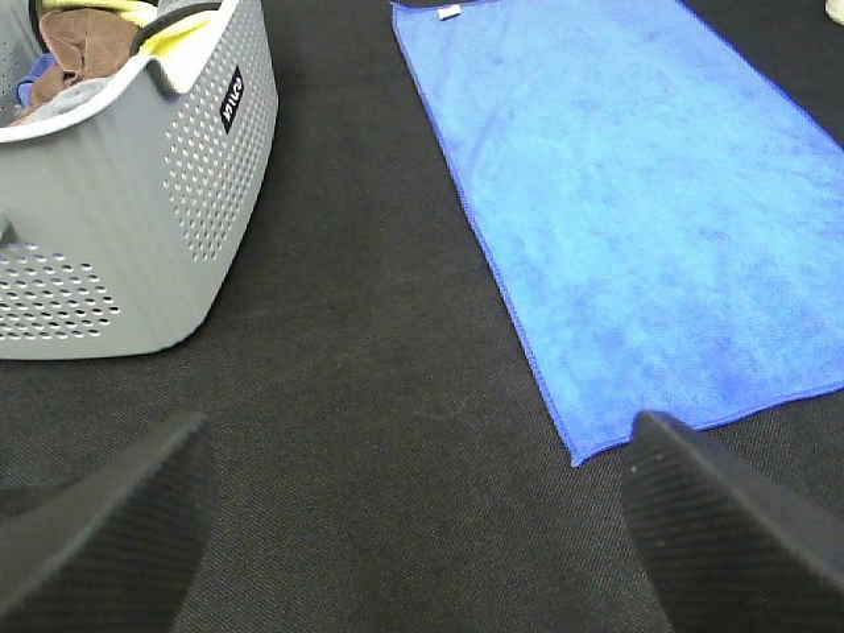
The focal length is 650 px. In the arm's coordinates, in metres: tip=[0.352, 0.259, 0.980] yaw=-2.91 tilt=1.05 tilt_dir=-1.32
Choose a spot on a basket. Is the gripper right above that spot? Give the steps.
Basket: at (133, 224)
Going straight down, the gripper lands: below the picture
Error right in the picture ≈ -0.161 m
Error up in the picture ≈ 0.210 m
Picture right, in the arm's axes = (cos(yaw), sin(yaw)) = (cos(-2.91), sin(-2.91)) = (-0.973, -0.230)
Picture up, in the arm's axes = (-sin(yaw), cos(yaw)) = (0.230, -0.973)
Move = error right × picture right + error up × picture up = -0.161 × (-0.973, -0.230) + 0.210 × (0.230, -0.973) = (0.205, -0.167) m
New position = tip + move = (0.352, 0.259) + (0.205, -0.167) = (0.557, 0.092) m
Length of the move = √(0.205² + (-0.167)²) = 0.264 m
Lined up (within 0.02 m)? 0.264 ≥ 0.02, so no
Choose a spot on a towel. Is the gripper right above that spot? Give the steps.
Towel: at (646, 212)
Going straight down, the gripper lands: below the picture
Error right in the picture ≈ 0.179 m
Error up in the picture ≈ 0.325 m
Picture right, in the arm's axes = (cos(yaw), sin(yaw)) = (cos(-2.91), sin(-2.91)) = (-0.973, -0.230)
Picture up, in the arm's axes = (-sin(yaw), cos(yaw)) = (0.230, -0.973)
Move = error right × picture right + error up × picture up = 0.179 × (-0.973, -0.230) + 0.325 × (0.230, -0.973) = (-0.099, -0.357) m
New position = tip + move = (0.352, 0.259) + (-0.099, -0.357) = (0.253, -0.098) m
Length of the move = √((-0.099)² + (-0.357)²) = 0.370 m
Lined up (within 0.02 m)? 0.370 ≥ 0.02, so no
